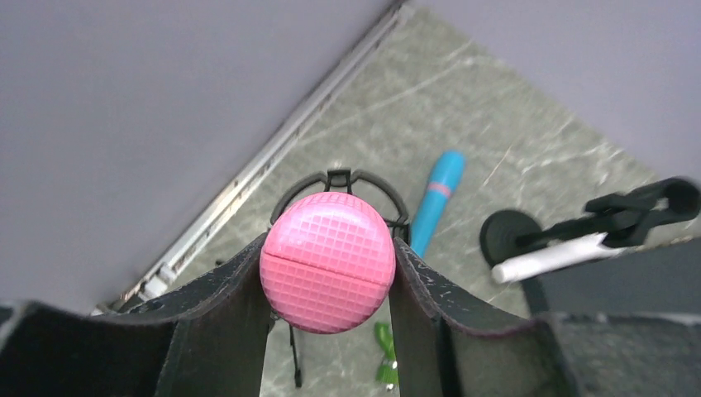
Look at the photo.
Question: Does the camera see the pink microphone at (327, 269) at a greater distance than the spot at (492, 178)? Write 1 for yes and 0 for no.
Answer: 0

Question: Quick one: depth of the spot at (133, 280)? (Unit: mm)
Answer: 503mm

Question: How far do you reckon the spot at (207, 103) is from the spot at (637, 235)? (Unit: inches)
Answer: 17.4in

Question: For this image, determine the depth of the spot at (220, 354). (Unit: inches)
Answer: 3.0in

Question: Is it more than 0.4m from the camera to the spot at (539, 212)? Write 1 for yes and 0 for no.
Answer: 1

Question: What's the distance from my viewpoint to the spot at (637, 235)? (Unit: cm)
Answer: 33.0cm

